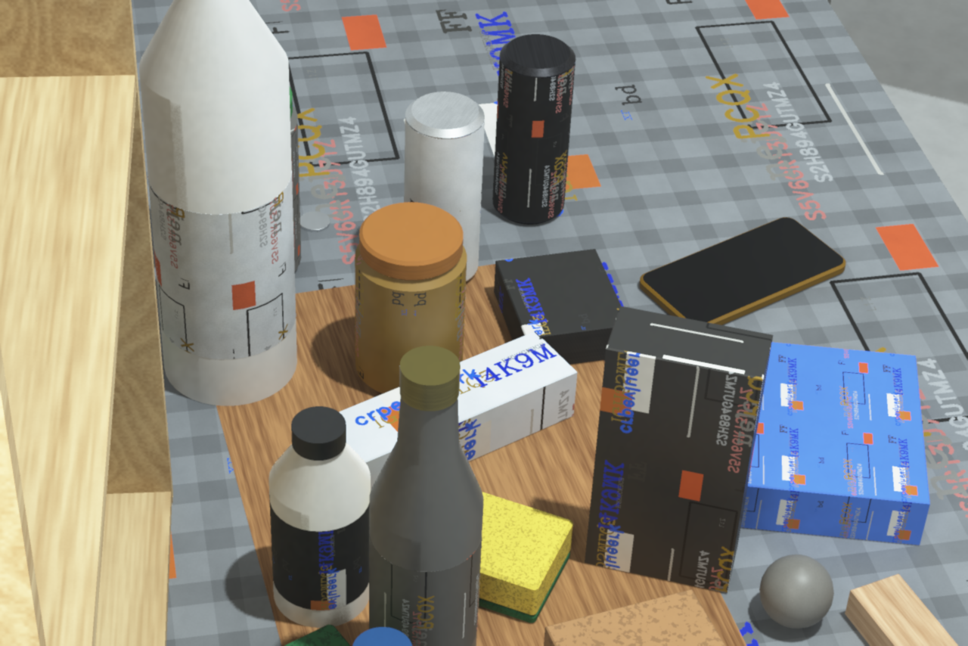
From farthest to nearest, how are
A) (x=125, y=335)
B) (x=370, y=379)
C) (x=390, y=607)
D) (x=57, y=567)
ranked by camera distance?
(x=370, y=379), (x=125, y=335), (x=390, y=607), (x=57, y=567)

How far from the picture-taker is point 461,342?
1.319 metres

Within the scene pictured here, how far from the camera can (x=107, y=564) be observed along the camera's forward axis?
3.899ft

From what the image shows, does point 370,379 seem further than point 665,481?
Yes

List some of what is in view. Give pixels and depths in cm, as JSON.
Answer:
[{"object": "bottle", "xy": [426, 514], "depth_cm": 103.0}, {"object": "can", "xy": [447, 161], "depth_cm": 134.0}]

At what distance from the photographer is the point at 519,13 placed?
1701mm

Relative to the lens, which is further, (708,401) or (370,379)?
(370,379)

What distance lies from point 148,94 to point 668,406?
353 mm

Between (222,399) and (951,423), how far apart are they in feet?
1.563

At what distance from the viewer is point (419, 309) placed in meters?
1.268

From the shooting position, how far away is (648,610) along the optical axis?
1129 millimetres

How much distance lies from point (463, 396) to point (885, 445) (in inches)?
10.37

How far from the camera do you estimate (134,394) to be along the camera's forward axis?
1.184 m

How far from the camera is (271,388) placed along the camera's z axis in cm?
131.8

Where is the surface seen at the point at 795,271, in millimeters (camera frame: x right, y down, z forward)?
(220, -37, 1431)

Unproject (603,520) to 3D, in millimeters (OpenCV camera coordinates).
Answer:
(70, 116, 1190)

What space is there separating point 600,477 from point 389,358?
0.632 feet

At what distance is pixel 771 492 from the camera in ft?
4.013
